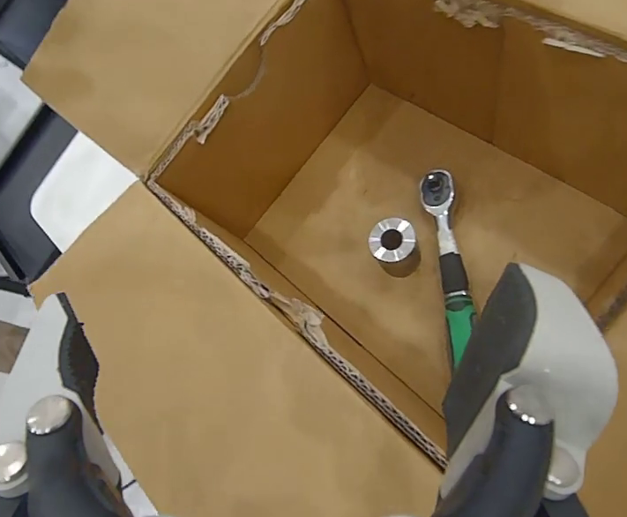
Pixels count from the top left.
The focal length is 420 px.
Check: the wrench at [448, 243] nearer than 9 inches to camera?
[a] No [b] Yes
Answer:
[a]
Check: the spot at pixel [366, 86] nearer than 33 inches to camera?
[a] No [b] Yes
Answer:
[b]
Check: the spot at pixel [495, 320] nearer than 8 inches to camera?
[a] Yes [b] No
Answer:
[a]
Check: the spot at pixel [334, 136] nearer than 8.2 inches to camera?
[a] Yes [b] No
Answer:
[b]
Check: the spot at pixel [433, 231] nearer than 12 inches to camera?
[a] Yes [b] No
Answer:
[b]
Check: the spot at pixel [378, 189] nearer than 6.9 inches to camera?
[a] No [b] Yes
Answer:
[a]
